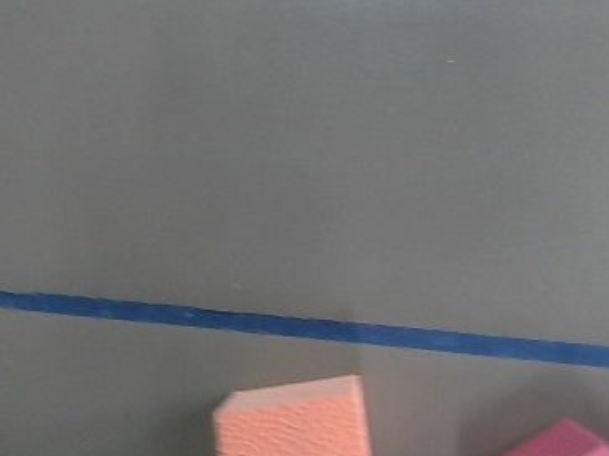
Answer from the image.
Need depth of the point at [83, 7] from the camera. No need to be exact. Estimated at 39cm.
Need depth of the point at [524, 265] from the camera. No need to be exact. Estimated at 37cm.
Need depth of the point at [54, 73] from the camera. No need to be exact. Estimated at 39cm.
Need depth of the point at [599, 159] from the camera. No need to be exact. Estimated at 38cm.
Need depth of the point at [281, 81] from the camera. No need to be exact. Estimated at 39cm.
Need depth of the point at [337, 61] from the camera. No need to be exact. Estimated at 39cm.
